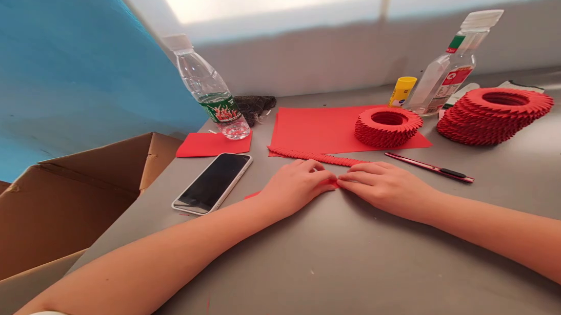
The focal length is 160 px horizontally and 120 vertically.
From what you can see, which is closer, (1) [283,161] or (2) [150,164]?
(1) [283,161]

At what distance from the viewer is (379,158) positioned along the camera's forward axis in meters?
0.275

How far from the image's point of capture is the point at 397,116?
11.57 inches

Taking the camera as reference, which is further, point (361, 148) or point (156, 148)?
point (156, 148)

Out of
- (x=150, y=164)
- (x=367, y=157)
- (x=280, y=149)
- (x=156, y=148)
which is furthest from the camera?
(x=156, y=148)

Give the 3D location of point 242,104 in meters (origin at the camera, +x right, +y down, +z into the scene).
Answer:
(-0.104, -0.192, 0.470)

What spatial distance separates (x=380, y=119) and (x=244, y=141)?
303 millimetres

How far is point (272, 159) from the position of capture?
323 millimetres

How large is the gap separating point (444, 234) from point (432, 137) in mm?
246

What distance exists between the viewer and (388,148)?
11.41 inches

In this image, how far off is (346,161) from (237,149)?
9.11 inches

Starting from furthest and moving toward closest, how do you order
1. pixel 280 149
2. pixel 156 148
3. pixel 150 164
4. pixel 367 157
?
pixel 156 148
pixel 150 164
pixel 280 149
pixel 367 157

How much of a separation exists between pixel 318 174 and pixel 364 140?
0.544 feet

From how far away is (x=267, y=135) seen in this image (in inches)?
15.63

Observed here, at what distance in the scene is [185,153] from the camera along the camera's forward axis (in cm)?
36.6

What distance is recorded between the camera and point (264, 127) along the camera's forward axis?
42.6 cm

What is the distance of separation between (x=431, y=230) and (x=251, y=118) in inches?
17.64

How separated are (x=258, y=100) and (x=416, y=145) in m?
0.420

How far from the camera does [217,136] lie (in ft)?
1.357

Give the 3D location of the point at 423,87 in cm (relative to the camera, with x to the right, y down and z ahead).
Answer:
(32.3, -21.0, 33.8)

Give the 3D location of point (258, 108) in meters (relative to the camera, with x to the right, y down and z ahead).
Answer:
(-0.061, -0.180, 0.469)

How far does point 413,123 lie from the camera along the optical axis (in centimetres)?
25.6
